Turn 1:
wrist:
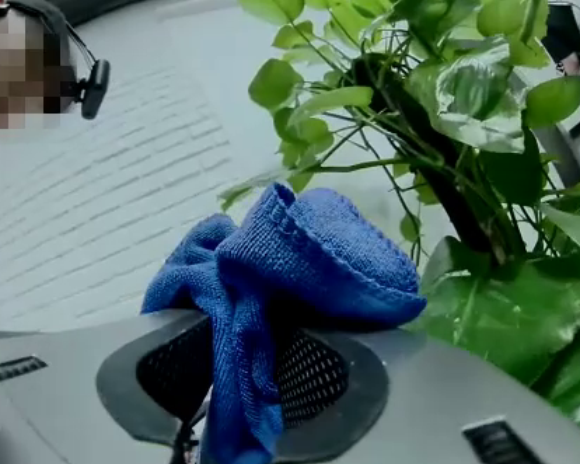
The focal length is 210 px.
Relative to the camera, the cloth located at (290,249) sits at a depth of 8.2 cm.
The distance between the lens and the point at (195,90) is 64.6 cm.
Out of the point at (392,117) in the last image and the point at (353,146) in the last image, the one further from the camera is the point at (353,146) in the last image.
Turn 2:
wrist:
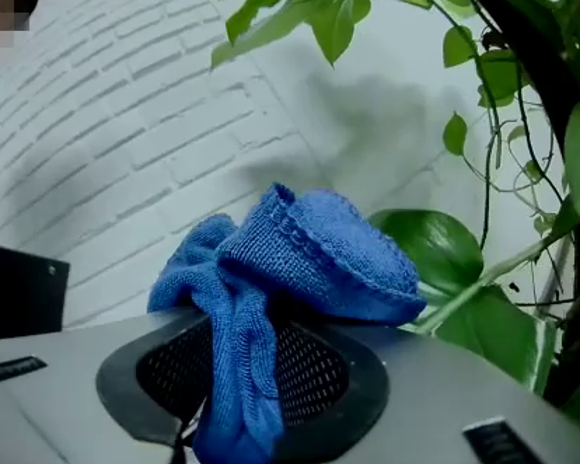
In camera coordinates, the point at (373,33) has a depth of 41.0 cm.
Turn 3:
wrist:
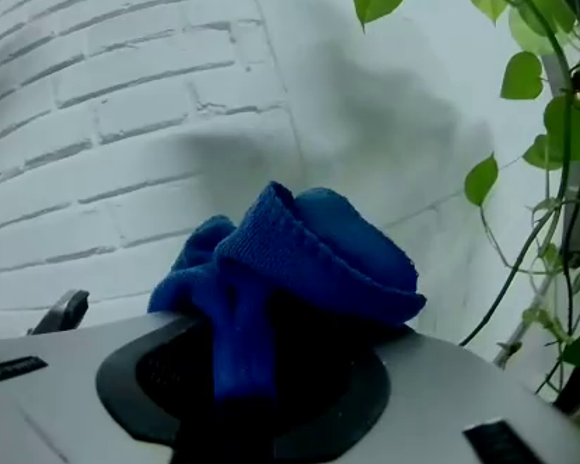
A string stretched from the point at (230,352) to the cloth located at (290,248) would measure 5.4 cm.
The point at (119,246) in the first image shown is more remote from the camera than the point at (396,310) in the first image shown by 40.0 cm.
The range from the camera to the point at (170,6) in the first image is 70.8 cm.
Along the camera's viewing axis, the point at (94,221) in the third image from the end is 47.2 cm out.
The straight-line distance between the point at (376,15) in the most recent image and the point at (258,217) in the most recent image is 24.5 cm.
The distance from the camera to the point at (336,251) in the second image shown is 7.9 cm.
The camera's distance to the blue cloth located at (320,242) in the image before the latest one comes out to 7.9 cm.
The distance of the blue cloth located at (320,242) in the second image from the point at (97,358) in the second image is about 8.2 cm.
